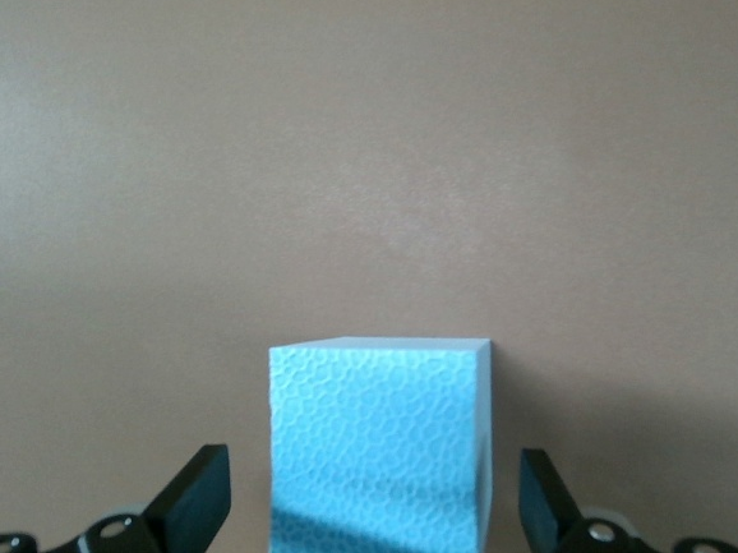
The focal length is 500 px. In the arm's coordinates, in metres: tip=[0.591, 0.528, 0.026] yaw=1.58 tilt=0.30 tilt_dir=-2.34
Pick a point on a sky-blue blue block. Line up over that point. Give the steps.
Sky-blue blue block: pixel (381, 420)
Spot straight below the gripper: (379, 459)
Error right in the image ≈ 0.009 m
Error up in the image ≈ 0.019 m
Image right, in the arm's axes = (cos(yaw), sin(yaw)) = (cos(1.58), sin(1.58)) = (-0.009, 1.000)
Image up, in the arm's axes = (-sin(yaw), cos(yaw)) = (-1.000, -0.009)
Move = error right × image right + error up × image up = 0.009 × (-0.009, 1.000) + 0.019 × (-1.000, -0.009) = (-0.019, 0.009) m
Goal = tip + move = (0.591, 0.528) + (-0.019, 0.009) = (0.572, 0.537) m
Length of the move = √((-0.019)² + 0.009²) = 0.021 m
Lined up to begin with (within 0.02 m)? 0.021 ≥ 0.02, so no
